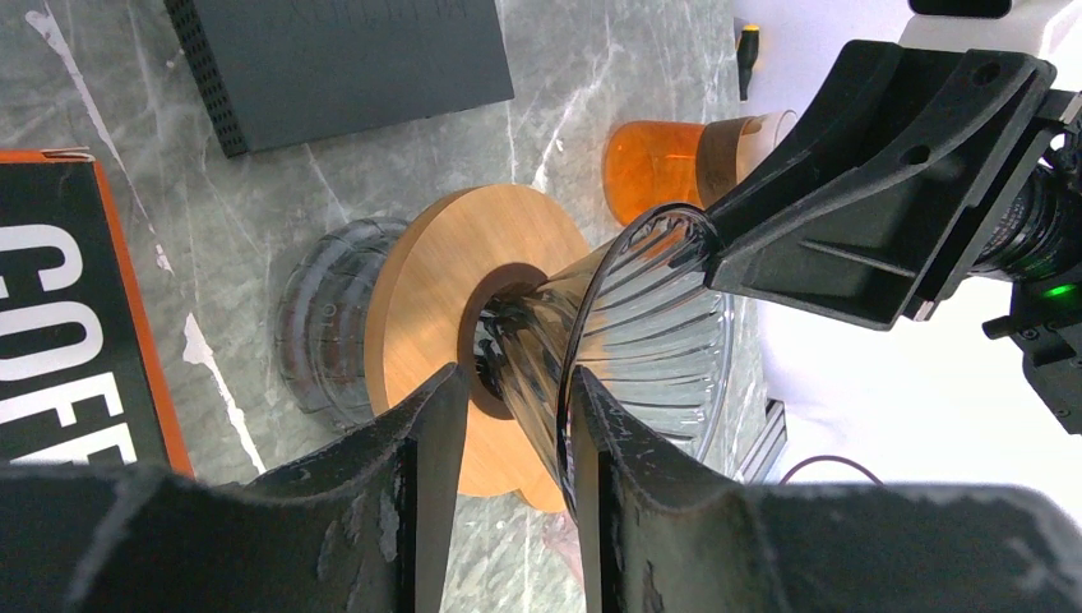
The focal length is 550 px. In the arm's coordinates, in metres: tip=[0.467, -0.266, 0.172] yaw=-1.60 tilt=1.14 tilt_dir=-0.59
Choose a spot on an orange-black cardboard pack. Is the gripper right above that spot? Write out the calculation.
Orange-black cardboard pack: at (84, 392)
Spot straight below the gripper: (307, 348)
Error right in the picture ≈ -0.076 m
Error up in the picture ≈ -0.008 m
Picture right, in the arm's axes = (cos(yaw), sin(yaw)) = (cos(-1.60), sin(-1.60)) = (-0.029, -1.000)
Picture up, in the arm's axes = (-sin(yaw), cos(yaw)) = (1.000, -0.029)
Move = error right × picture right + error up × picture up = -0.076 × (-0.029, -1.000) + (-0.008) × (1.000, -0.029) = (-0.006, 0.076) m
Target = tip + move = (0.467, -0.266) + (-0.006, 0.076) = (0.461, -0.190) m
Distance to move = √((-0.006)² + 0.076²) = 0.076 m
Lined up (within 0.02 m)? 0.076 ≥ 0.02, so no
